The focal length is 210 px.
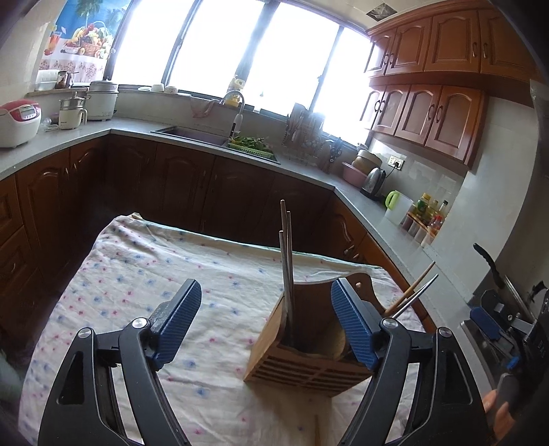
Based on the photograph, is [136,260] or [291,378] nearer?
[291,378]

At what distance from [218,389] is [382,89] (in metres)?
1.918

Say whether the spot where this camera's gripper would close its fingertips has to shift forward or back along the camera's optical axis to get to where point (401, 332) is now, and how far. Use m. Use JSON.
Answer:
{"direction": "back", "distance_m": 0.067}

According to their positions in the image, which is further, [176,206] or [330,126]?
[330,126]

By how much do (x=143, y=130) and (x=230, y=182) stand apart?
2.155 ft

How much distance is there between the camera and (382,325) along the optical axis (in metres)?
0.070

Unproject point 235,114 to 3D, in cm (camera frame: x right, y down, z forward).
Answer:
(-21.7, -84.0, 145.1)

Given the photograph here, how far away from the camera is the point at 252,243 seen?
1.395 m

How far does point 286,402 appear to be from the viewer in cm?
21.1

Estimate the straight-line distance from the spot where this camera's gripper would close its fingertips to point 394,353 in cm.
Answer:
9.0

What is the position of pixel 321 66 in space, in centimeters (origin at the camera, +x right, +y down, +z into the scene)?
(51.4, -141.3, 145.2)

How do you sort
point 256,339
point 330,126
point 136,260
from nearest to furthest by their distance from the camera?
1. point 256,339
2. point 136,260
3. point 330,126

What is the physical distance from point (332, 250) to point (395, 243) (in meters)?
0.391

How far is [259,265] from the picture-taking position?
17.89 inches

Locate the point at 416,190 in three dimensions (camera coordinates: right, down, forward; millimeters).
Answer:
(1040, -235, 1157)

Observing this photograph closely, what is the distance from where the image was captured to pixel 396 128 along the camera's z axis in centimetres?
106.5

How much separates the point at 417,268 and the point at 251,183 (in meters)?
0.943

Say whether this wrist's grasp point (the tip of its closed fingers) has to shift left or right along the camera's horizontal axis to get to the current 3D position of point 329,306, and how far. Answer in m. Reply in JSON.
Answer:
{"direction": "right", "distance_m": 0.074}

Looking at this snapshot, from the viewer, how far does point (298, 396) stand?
0.731ft

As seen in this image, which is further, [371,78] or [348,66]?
[348,66]

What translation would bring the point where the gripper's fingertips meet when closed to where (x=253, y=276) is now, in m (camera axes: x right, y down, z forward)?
(-0.020, 0.069, 0.286)

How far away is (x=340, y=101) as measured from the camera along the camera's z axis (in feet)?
5.276

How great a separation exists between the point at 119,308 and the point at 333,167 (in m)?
1.681

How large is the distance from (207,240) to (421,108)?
133.0 centimetres

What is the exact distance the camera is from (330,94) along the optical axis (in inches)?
62.20

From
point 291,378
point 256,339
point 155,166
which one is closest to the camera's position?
point 291,378

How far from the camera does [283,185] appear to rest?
1204 mm
